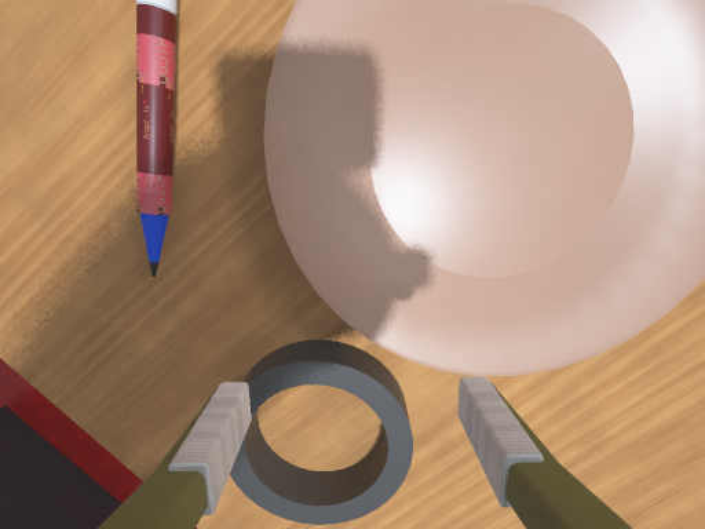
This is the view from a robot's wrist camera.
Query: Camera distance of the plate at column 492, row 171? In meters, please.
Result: 0.174 m
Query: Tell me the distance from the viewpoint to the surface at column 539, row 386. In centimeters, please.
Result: 20.6 cm
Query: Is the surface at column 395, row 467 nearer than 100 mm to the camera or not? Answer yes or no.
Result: no
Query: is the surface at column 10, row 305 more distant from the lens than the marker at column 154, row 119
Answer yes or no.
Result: yes
